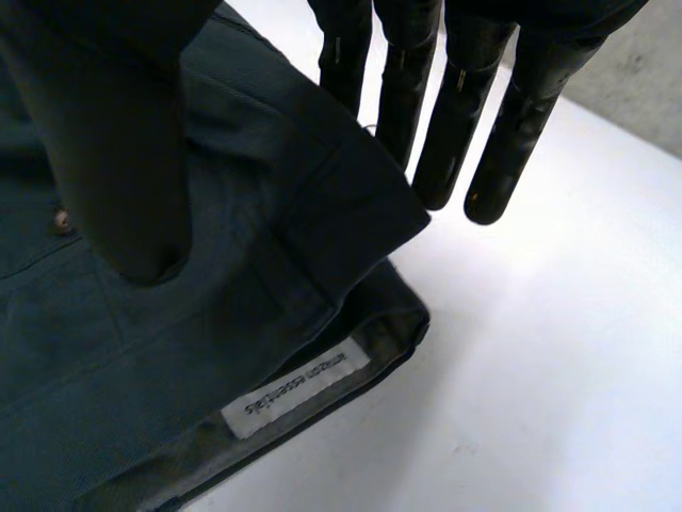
### The spot at 562,437 is how far from the camera?
21.0 cm

### closer to camera: the spot at 546,386 or the spot at 589,128?
the spot at 546,386

### Which is nearer in depth, the spot at 502,288 or the spot at 227,435?
the spot at 227,435

### Please tell me the depth of the spot at 391,403 as seen from the camera.
20.2 cm

### Could you estimate how far the spot at 664,379 is from the camera?
25.5 cm

